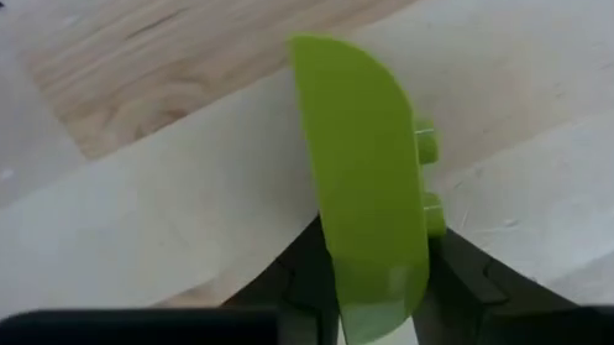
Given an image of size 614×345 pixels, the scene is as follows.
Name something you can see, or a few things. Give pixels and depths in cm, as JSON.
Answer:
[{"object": "lime-green brick", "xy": [367, 179], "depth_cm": 6.8}]

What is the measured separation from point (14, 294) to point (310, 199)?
0.284ft

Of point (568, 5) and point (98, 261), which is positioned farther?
point (98, 261)

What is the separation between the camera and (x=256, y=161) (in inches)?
3.98

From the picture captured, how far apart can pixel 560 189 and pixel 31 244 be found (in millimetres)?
140

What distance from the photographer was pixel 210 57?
0.306ft

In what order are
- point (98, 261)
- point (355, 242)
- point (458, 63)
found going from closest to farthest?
1. point (355, 242)
2. point (458, 63)
3. point (98, 261)

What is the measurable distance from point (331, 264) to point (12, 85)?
85 mm

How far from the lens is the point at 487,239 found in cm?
10.5

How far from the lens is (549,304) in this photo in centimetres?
5.6

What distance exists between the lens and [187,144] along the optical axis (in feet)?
0.329

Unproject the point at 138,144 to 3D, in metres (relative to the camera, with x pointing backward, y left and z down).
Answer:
(-0.101, 0.041, -0.007)

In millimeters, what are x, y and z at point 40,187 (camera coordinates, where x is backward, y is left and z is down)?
(-106, 67, 4)

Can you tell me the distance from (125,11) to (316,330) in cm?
8.0

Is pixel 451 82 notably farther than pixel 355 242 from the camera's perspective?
Yes

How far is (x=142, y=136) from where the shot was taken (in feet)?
0.329

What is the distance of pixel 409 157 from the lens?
68mm

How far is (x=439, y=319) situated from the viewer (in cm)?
7.0
